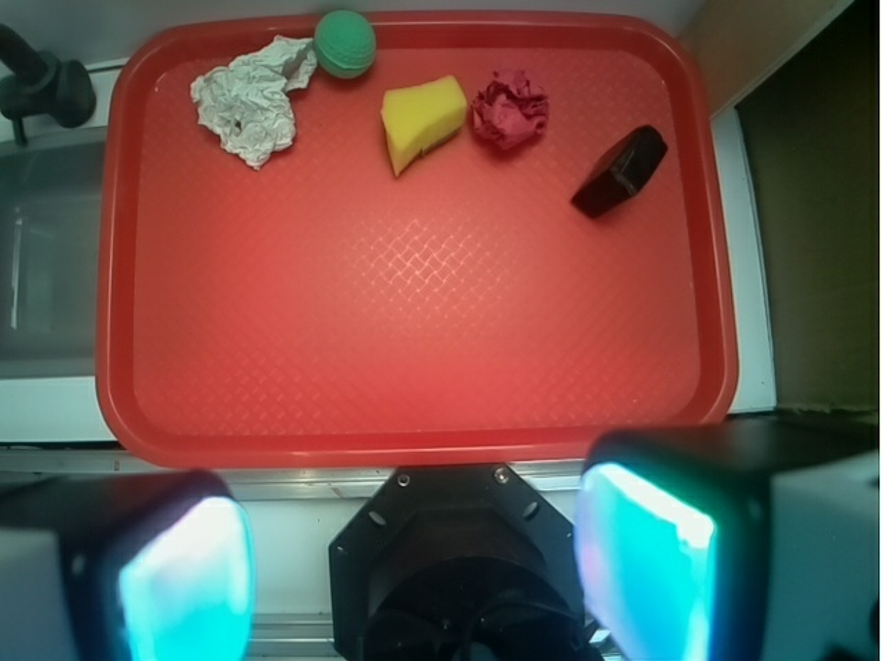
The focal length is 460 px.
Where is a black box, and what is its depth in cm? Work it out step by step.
Position in the image: (621, 171)
Edge pixels: (582, 213), (660, 135)
Span in the image = √((660 - 582)² + (213 - 135)²) = 110 px
Real span ≈ 6.5 cm
Distance = focal length × real span / span in the image = 460 × 6.5 / 110 = 27.2 cm
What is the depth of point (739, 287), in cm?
31.0
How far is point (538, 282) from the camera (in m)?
0.300
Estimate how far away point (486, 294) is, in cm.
29.9
